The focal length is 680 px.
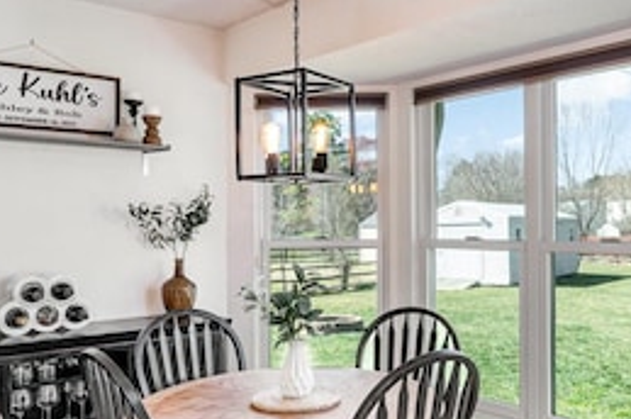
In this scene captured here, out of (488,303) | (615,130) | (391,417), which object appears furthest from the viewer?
(488,303)

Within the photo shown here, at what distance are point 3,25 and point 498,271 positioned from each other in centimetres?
274

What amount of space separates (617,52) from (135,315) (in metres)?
2.80

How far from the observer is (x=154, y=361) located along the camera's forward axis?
302 centimetres

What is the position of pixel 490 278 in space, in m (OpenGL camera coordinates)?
(0.95, -0.38, -3.55)

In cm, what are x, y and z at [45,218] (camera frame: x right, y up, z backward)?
(-133, -5, -363)

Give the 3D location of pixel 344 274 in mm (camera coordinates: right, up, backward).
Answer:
(196, -393, -4071)

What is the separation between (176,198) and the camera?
402cm

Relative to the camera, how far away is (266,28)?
3.85 m

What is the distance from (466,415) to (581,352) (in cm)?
140

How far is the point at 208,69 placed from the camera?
4.17 metres

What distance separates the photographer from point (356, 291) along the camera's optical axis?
4.05 m

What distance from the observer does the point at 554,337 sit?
3.28 meters

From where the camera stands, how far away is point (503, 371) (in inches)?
138

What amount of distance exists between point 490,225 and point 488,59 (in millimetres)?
857

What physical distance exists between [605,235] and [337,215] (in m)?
1.60

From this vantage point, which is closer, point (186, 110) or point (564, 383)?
point (564, 383)

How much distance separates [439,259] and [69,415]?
2020 mm

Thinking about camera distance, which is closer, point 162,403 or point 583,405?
point 162,403

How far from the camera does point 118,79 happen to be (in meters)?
3.84

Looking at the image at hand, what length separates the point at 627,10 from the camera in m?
2.62

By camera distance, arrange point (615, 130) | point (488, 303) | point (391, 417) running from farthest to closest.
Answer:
point (488, 303) → point (615, 130) → point (391, 417)
